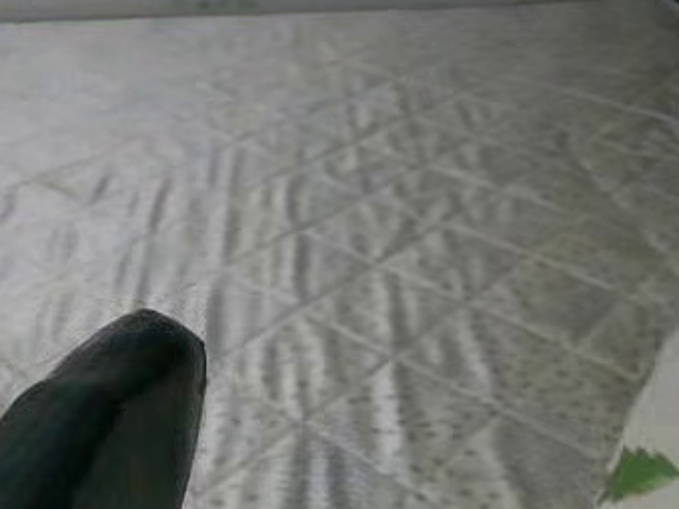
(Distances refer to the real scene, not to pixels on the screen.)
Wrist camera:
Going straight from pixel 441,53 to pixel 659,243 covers 0.50m.
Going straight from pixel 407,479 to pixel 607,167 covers 0.48m.
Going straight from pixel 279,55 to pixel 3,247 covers 0.51m.
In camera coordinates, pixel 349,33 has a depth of 1.21m.
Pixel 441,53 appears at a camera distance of 1.13m.
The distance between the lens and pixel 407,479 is 0.51m.
